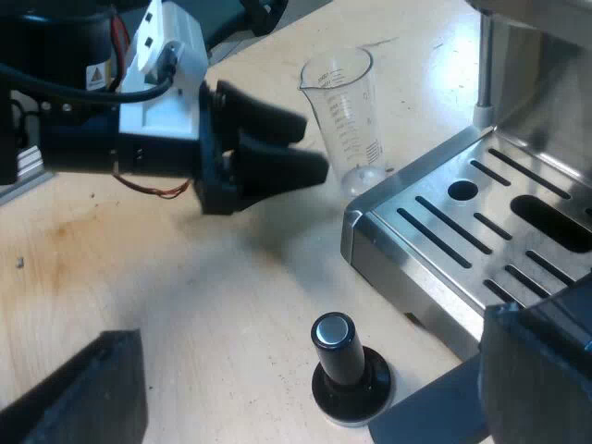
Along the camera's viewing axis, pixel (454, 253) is 13.4 inches out.
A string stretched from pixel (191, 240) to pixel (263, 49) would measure 11.6 inches.
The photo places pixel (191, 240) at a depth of 19.0 inches.
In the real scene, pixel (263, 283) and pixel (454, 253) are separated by 6.1 inches, point to point.
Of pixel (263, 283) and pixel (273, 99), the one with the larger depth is pixel (273, 99).
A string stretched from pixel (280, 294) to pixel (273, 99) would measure 10.1 inches.
